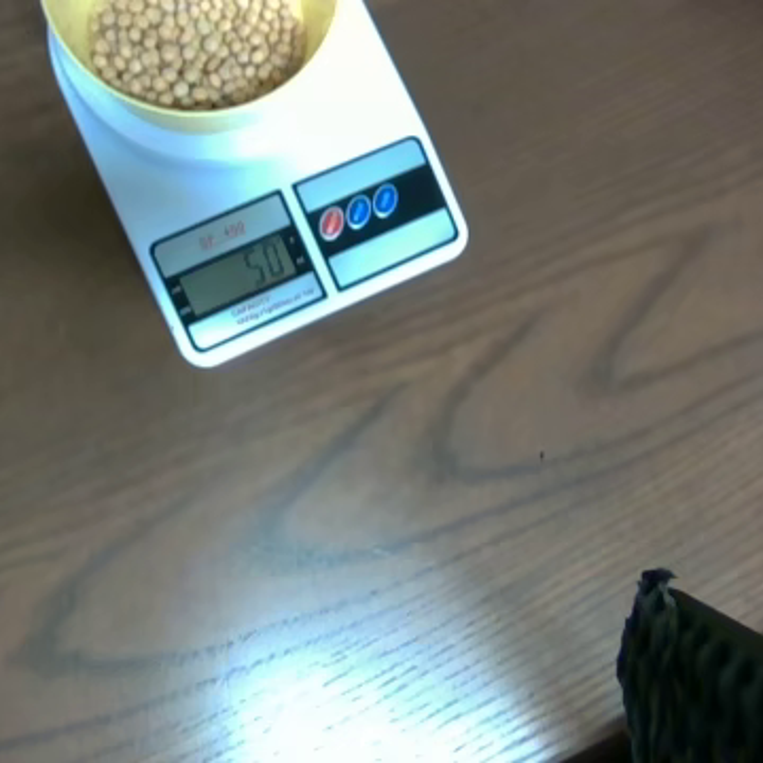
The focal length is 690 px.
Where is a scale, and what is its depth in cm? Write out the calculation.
Position in the image: (289, 213)
Opposite edges: (114, 209), (401, 82)
Span in the image = sqrt((401 - 114)**2 + (209 - 82)**2) = 314 px
Physical span ~ 15.1 cm
Distance from the camera = focal length * physical span / span in the image = 690 * 15.1 / 314 = 33.2 cm
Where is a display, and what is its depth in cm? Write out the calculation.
Position in the image: (257, 265)
Opposite edges: (188, 296), (289, 253)
Span in the image = sqrt((289 - 188)**2 + (296 - 253)**2) = 110 px
Physical span ~ 5.1 cm
Distance from the camera = focal length * physical span / span in the image = 690 * 5.1 / 110 = 32.0 cm
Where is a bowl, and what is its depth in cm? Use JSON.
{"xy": [227, 117], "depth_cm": 27.4}
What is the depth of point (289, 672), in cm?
32.2
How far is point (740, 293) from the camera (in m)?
0.37
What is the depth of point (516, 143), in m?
0.36
